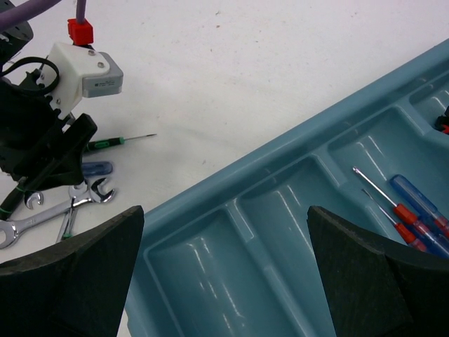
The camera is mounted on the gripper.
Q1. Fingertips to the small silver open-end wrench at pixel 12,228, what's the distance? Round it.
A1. 38 cm

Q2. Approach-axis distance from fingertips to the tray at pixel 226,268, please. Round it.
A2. 5 cm

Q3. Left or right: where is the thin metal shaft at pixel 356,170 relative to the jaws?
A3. right

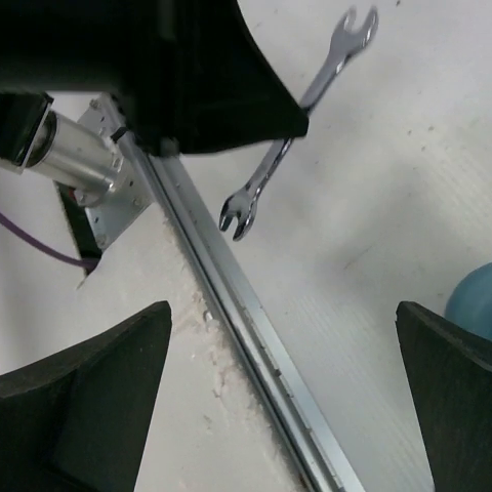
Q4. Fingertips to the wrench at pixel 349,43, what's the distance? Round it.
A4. 16 cm

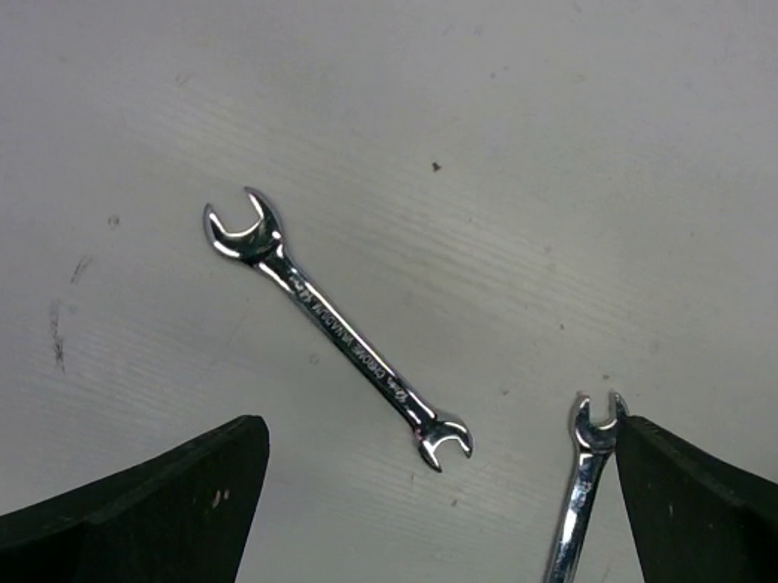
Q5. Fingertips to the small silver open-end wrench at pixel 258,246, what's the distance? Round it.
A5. 13 cm

